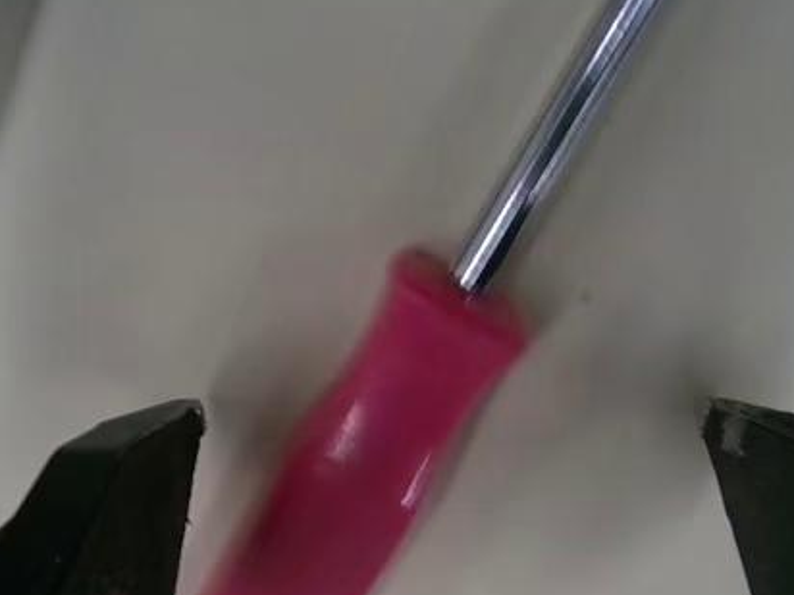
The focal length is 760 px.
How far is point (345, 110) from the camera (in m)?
0.088
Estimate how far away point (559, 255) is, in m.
0.093
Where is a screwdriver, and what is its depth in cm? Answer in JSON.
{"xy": [444, 337], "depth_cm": 9.0}
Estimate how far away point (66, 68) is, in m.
0.086
